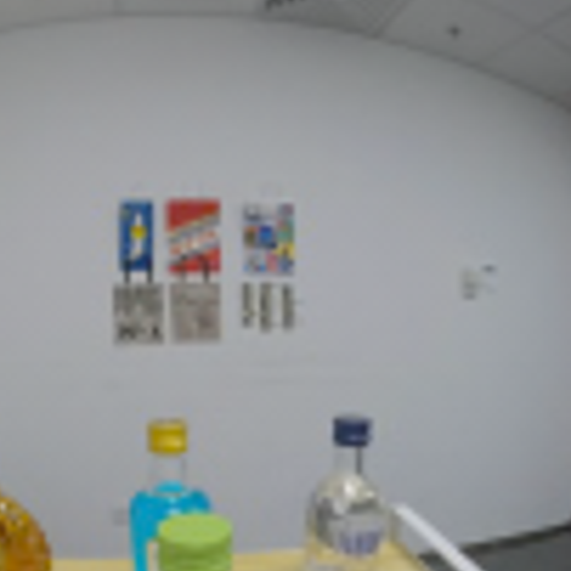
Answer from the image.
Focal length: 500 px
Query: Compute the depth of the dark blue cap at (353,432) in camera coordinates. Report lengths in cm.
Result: It's roughly 22.4 centimeters from the lens.
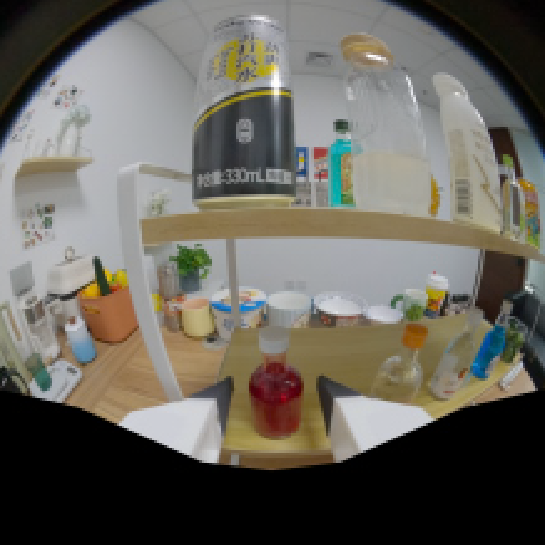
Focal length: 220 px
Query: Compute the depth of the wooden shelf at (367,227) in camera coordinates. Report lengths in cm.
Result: It's roughly 7.6 centimeters from the lens.
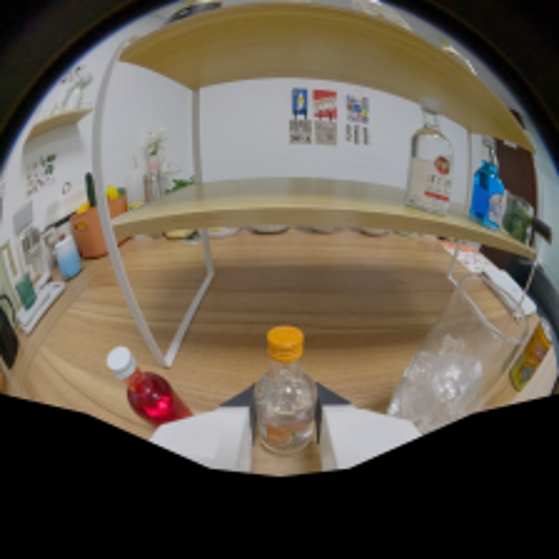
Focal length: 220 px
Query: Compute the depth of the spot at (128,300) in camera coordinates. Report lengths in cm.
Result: It's roughly 14.7 centimeters from the lens.
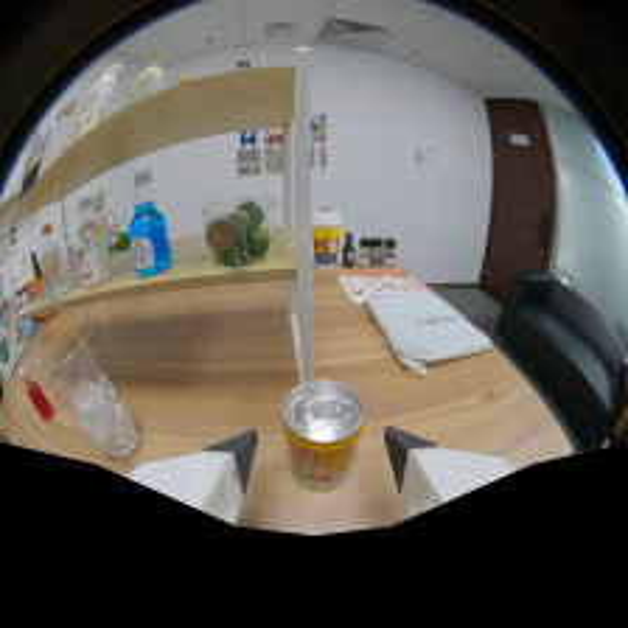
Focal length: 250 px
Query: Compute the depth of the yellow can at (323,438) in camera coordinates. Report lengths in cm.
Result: It's roughly 13.0 centimeters from the lens.
